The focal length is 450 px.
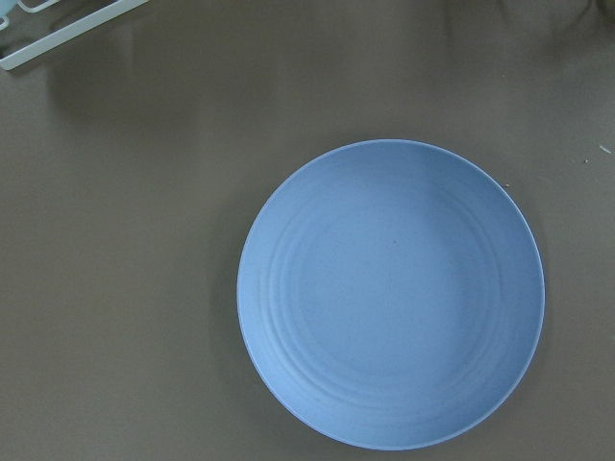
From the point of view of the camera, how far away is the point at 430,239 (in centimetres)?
35.4

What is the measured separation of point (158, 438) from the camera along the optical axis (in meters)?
0.34

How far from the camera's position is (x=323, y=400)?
33.9cm

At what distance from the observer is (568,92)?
1.197ft

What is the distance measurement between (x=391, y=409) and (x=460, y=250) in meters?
0.14

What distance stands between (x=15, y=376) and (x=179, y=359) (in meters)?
0.13

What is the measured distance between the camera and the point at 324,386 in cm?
34.2

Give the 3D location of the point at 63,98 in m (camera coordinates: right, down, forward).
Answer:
(-0.195, -0.108, 0.356)

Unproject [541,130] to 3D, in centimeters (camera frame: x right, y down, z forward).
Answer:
(19.0, -8.4, 36.3)

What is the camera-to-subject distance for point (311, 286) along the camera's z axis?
35.1 centimetres

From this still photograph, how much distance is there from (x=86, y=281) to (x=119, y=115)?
134 millimetres

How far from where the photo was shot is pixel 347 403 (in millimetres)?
341

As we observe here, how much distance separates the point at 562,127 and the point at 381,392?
0.849 ft

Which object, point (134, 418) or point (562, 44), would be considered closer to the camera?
point (134, 418)

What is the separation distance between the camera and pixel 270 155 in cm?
35.8

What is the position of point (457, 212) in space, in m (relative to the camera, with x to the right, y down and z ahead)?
(0.118, -0.016, 0.351)

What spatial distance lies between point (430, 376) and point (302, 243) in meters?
0.14

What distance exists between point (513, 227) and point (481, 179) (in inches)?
1.72

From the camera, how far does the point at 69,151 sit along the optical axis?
0.35 metres
